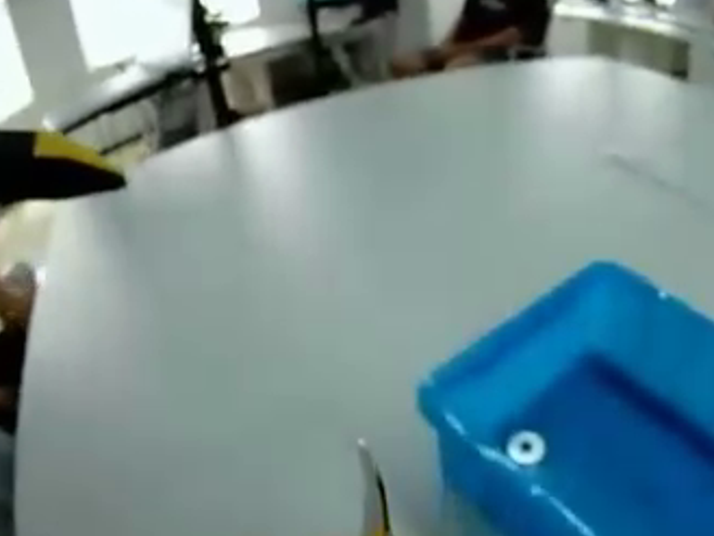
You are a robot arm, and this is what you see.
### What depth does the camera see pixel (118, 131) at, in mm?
About 3096 mm

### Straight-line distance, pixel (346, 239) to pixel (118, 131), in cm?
About 346.3 cm

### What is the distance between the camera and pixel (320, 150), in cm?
About 52.6 cm

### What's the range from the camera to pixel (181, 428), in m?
About 0.223 m

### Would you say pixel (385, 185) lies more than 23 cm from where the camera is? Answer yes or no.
Yes

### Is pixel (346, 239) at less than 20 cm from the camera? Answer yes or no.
No

